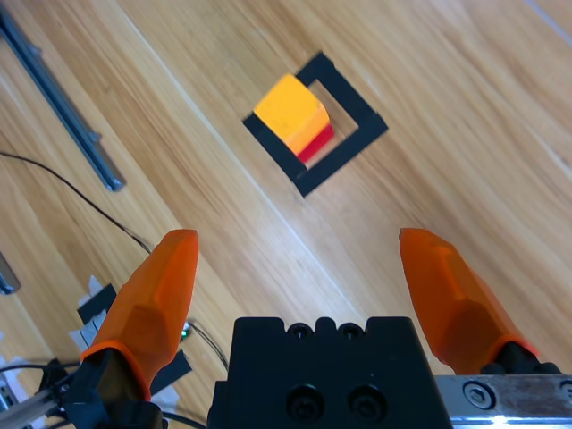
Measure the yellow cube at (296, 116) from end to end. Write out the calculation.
Actual span ≈ 5.1 cm
Opposite edges: (270, 90), (316, 136)
Span in the image = √((316 - 270)² + (136 - 90)²) = 65 px
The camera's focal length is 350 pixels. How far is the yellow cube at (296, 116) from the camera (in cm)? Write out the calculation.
Distance from the camera = focal length · actual span / span in the image = 350 · 5.1 / 65 = 27.5 cm
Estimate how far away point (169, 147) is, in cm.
37.3
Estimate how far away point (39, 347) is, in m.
0.41
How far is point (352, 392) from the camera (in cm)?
6.7
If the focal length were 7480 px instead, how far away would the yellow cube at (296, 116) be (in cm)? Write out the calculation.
Distance from the camera = focal length · actual span / span in the image = 7480 · 5.1 / 65 = 586.9 cm
